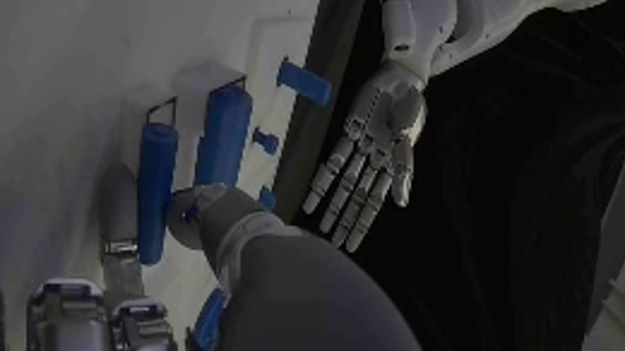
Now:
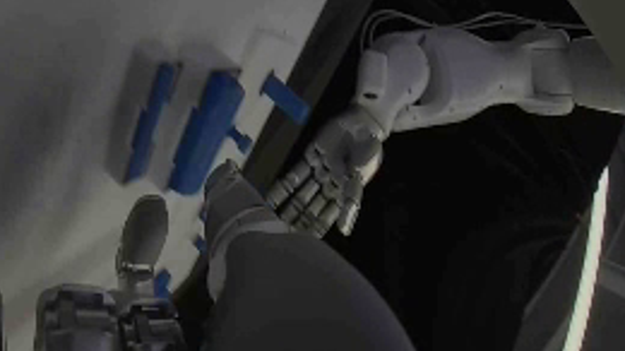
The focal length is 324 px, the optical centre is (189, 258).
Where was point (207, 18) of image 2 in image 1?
[196, 35]
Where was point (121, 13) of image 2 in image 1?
[93, 74]
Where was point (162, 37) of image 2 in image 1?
[150, 77]
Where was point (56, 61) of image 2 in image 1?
[35, 151]
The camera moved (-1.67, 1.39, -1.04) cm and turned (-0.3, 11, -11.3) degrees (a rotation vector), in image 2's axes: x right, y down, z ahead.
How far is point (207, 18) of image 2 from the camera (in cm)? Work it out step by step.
Match in image 1: (196, 35)
Lens distortion: too large to triangulate
Depth by eye ≈ 15.3 cm
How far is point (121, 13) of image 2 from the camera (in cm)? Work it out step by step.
Match in image 1: (93, 74)
Lens distortion: too large to triangulate
Depth by eye ≈ 10.8 cm
